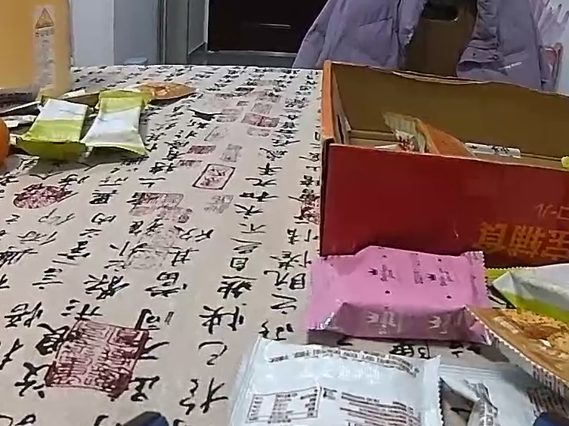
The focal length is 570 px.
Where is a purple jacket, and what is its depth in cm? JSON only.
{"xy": [366, 22], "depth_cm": 120.4}
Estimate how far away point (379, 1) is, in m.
1.195
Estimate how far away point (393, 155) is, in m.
0.282
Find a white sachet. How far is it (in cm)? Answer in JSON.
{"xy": [308, 400], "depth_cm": 20.5}
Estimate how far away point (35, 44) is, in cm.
50.5
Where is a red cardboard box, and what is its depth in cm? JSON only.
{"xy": [509, 202], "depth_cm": 29.8}
